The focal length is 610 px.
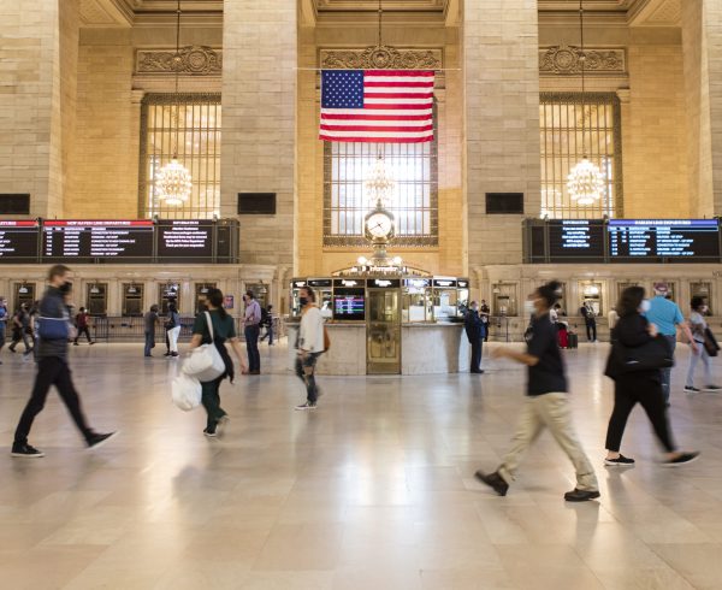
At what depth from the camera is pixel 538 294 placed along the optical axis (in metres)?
4.14

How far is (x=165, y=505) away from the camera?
3852 millimetres

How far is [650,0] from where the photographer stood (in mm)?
24859

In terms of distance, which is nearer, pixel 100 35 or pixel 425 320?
pixel 425 320

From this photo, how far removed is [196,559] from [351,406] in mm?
4751

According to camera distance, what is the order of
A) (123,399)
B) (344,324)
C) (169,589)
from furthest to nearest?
1. (344,324)
2. (123,399)
3. (169,589)

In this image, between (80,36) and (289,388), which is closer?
(289,388)

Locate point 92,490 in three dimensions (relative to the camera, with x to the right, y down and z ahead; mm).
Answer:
(-1823, 1326, 4129)

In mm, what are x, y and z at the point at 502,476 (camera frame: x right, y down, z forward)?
(932, 1194, 4016)

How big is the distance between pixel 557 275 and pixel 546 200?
9001mm

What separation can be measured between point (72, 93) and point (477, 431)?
21.3 m

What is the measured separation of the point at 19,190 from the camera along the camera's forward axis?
66.2 ft

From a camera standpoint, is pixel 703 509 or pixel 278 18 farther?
pixel 278 18

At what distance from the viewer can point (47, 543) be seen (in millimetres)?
3178

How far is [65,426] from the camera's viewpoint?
634cm

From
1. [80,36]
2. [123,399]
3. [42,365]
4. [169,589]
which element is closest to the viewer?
[169,589]

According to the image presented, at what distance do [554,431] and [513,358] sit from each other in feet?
1.85

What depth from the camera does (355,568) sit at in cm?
288

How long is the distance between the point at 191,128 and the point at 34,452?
25.0 meters

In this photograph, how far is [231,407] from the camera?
7648mm

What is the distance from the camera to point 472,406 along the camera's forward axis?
7664 mm

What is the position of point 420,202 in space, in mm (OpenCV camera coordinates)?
(2656, -4105, 27156)

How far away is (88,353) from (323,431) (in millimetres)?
11647
